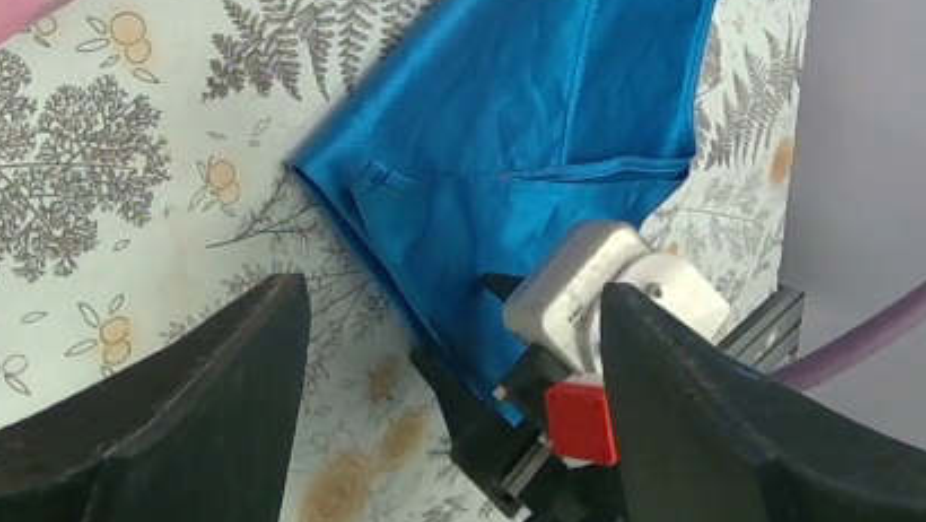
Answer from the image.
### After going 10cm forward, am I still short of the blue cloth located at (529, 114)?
Yep

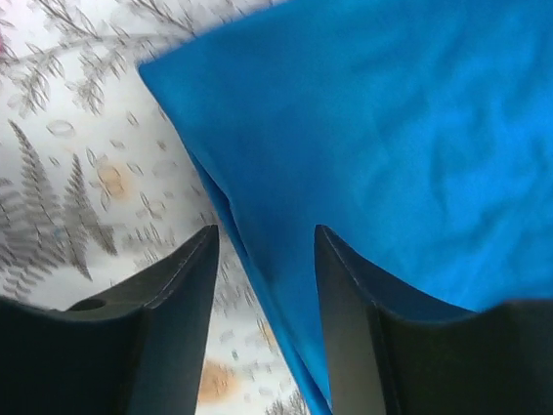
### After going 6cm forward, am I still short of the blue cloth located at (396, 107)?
Nope

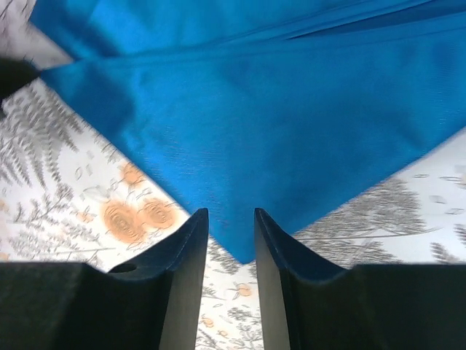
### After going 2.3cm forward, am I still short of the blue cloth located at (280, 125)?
Yep

